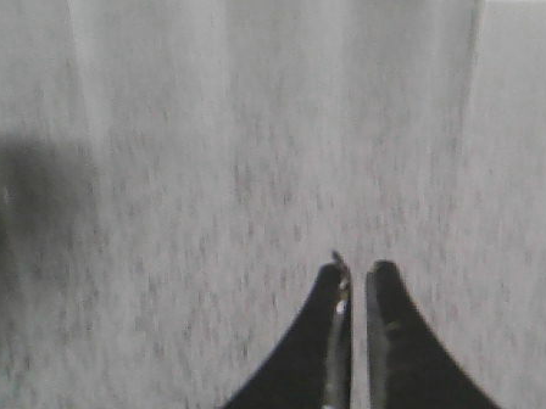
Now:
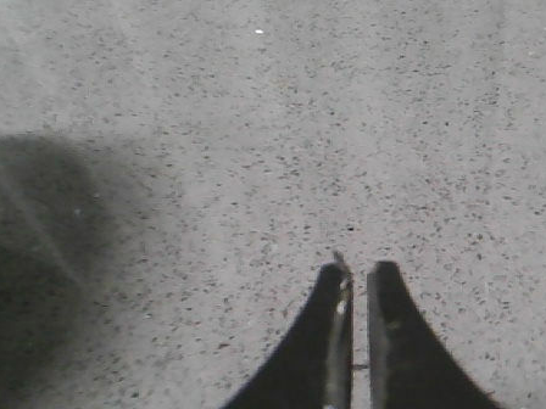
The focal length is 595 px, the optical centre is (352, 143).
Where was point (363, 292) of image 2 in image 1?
on the gripper
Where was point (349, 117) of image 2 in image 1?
[307, 147]
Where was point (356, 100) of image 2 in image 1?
[316, 135]
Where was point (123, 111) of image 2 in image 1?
[76, 121]
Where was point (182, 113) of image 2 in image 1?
[137, 129]
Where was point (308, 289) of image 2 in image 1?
[246, 279]
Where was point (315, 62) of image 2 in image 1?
[279, 105]
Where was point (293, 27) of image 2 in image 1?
[262, 79]
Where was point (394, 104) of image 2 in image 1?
[354, 142]
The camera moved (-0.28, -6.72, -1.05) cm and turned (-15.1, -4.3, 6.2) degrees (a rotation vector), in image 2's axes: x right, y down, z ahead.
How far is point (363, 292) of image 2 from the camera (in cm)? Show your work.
In image 1: it moves with the camera, so can't triangulate
Estimated depth: about 9.8 cm
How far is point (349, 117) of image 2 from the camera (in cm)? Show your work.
In image 1: (307, 147)
Lens distortion: small
Corrected for the turn = (307, 147) rotated by (15.1, 4.3, -6.2) degrees = (343, -10)
Parallax in y = -10 - 117 = -127 px
Pixels from centre = -10 - 143 = -153 px
Depth = (focal length * move down - pixels from centre * move ahead) / parallax = (595 * (-6.72) - (-153) * (-1.05)) / (-127) = (-3998.4 - 160.65) / (-127) = -4159.05 / (-127) = 32.7 cm
